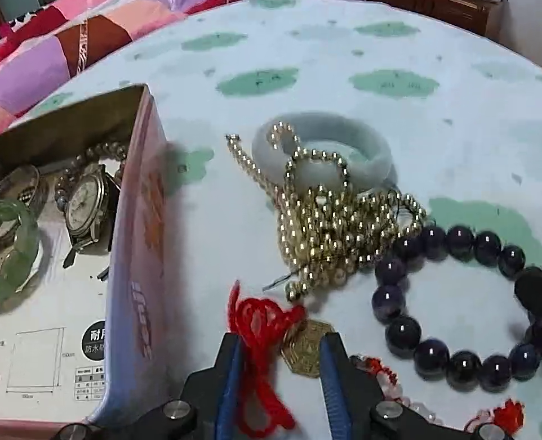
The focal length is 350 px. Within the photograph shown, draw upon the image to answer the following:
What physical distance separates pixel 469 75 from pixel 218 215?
24.6 cm

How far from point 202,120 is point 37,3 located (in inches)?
155.47

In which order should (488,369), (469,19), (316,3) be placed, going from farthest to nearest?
(469,19), (316,3), (488,369)

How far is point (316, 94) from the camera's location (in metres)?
0.24

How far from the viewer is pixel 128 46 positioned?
371 mm

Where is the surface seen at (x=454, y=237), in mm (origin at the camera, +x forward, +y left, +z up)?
(140, -82, -6)

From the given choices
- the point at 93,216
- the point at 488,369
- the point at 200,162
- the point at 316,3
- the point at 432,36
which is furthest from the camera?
the point at 316,3

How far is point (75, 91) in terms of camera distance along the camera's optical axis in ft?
1.02

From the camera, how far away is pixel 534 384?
0.09 metres

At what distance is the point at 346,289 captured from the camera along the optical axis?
0.14 metres

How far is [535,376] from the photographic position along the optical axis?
96mm

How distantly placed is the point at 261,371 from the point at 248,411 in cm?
1.6

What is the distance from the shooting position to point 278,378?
0.383 ft

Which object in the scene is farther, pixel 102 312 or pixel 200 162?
pixel 200 162

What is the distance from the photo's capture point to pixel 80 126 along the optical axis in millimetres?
207

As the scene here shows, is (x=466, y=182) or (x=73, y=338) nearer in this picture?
(x=73, y=338)

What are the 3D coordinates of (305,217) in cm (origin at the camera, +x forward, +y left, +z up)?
(14.8, -1.5, 0.1)

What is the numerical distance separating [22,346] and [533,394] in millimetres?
224

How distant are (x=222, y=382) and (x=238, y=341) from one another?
0.91 inches

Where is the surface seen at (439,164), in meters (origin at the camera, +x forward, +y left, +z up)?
(0.181, -0.096, 0.034)

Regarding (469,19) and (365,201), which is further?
(469,19)

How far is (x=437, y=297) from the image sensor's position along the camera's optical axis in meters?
0.13
